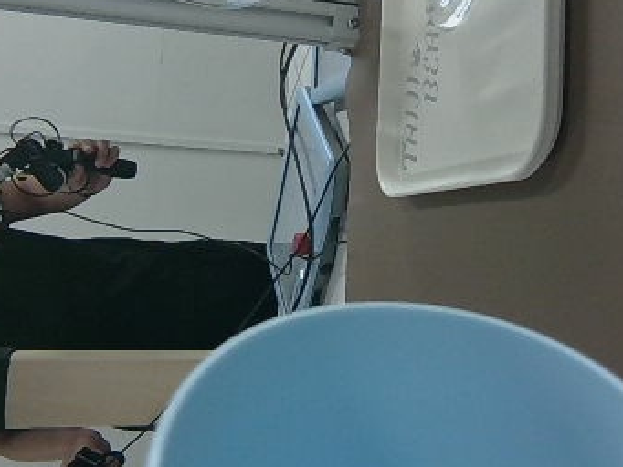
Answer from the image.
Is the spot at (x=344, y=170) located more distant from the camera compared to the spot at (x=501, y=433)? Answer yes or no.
yes
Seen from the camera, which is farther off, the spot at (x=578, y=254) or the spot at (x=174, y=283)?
the spot at (x=174, y=283)
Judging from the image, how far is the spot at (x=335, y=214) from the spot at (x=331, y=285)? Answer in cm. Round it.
around 10 centimeters
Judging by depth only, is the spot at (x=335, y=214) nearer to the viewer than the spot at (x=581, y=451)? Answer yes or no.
no
